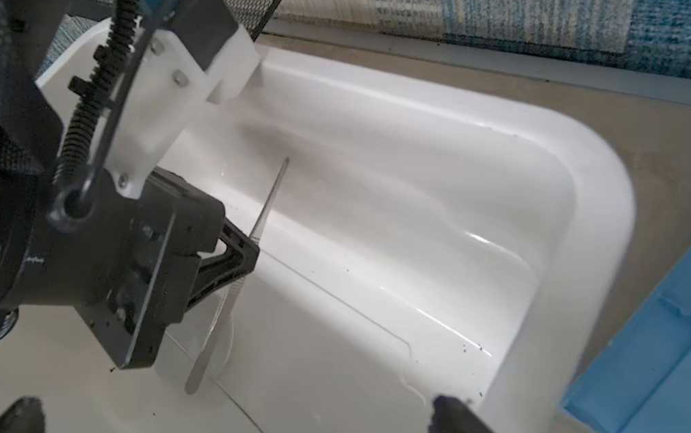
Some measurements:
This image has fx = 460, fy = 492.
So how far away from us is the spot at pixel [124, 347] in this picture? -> around 16.5cm
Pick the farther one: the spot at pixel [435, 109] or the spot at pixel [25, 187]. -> the spot at pixel [435, 109]
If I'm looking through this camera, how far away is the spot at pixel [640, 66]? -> around 38.4cm
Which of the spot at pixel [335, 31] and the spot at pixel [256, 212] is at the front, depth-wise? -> the spot at pixel [256, 212]
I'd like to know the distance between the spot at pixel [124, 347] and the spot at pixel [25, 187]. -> around 6.6cm
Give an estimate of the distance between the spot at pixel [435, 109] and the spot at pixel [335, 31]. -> around 34.8cm
